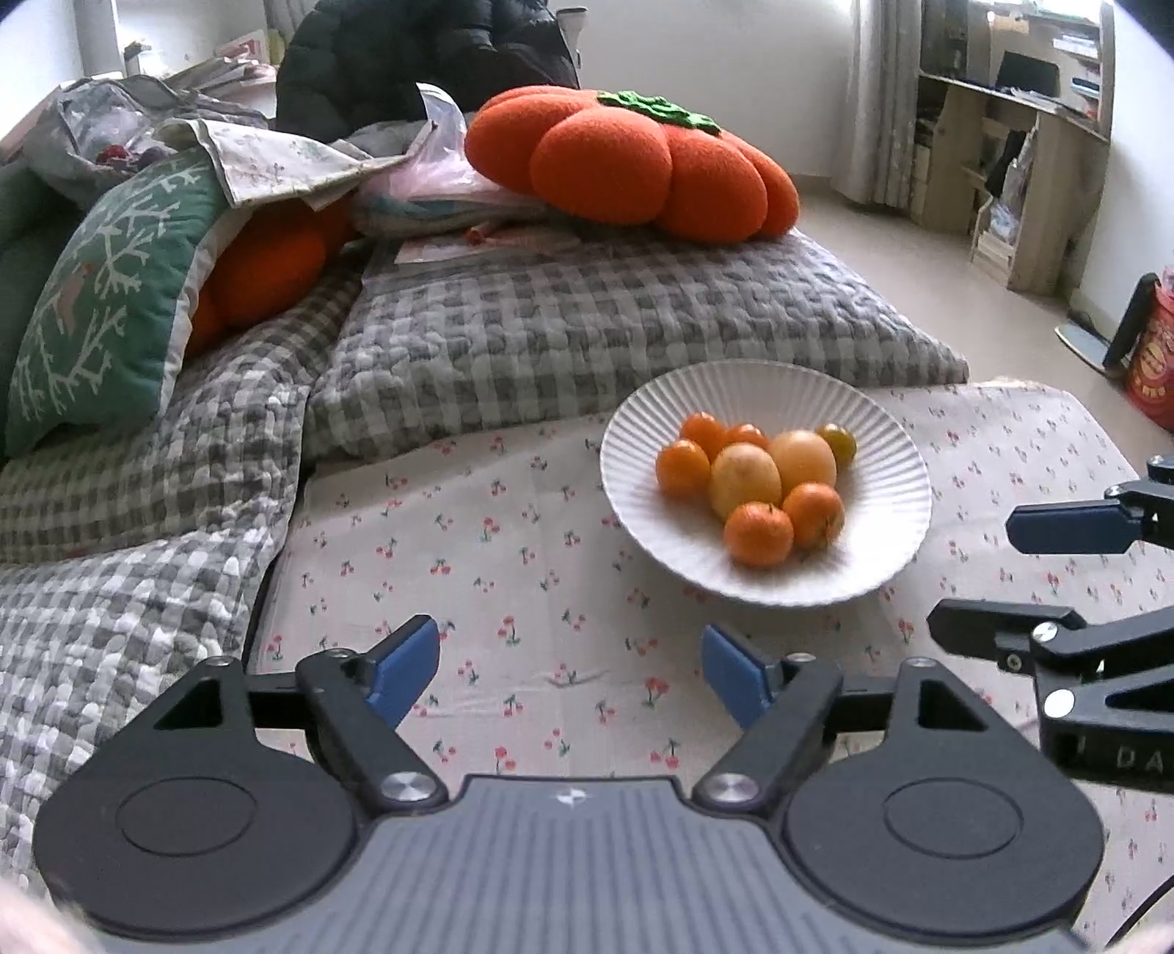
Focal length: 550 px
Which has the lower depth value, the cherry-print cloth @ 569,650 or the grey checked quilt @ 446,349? The cherry-print cloth.
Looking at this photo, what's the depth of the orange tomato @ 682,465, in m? 0.315 meters or so.
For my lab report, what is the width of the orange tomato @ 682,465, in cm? Around 3.2 centimeters across.
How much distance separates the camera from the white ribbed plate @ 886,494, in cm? Around 30.7 centimeters.
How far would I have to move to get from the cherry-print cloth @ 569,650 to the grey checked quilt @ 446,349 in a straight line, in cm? Straight line: 24.5 centimeters.
